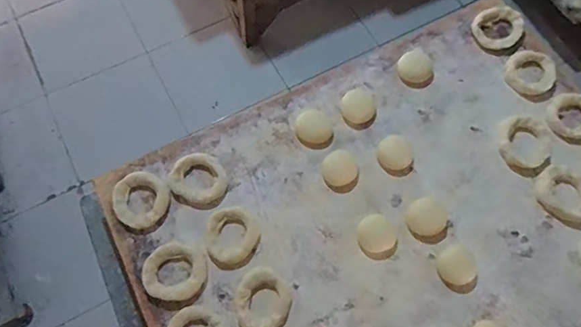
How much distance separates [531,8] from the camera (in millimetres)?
1922

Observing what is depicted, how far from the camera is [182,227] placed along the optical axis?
1.778 feet

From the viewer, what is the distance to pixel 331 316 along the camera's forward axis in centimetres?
50.9

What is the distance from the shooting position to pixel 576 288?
0.520 metres

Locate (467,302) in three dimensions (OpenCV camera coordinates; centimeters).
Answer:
(19.4, 15.2, 51.7)

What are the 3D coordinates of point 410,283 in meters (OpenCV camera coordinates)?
(0.134, 0.134, 0.525)

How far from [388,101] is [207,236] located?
285 mm

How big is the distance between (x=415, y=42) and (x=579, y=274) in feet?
1.130

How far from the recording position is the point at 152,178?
557 millimetres

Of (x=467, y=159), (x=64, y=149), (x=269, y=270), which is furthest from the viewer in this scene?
(x=64, y=149)

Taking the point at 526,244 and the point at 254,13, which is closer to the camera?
the point at 526,244

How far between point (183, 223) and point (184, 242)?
0.90 inches

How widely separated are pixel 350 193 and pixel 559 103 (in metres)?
0.296

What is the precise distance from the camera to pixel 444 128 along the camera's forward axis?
1.942 ft

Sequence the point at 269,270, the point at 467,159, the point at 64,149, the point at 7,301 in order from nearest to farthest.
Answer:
1. the point at 269,270
2. the point at 467,159
3. the point at 7,301
4. the point at 64,149

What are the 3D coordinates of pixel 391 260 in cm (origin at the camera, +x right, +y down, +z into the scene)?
(11.5, 11.0, 53.4)

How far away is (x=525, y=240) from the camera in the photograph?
543 mm

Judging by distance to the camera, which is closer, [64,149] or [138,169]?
[138,169]

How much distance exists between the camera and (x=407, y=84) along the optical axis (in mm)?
611

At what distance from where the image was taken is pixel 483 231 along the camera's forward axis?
0.547 metres

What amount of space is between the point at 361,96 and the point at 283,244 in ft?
0.711

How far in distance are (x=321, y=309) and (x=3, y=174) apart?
153.8 centimetres

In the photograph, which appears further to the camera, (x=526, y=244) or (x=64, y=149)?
(x=64, y=149)
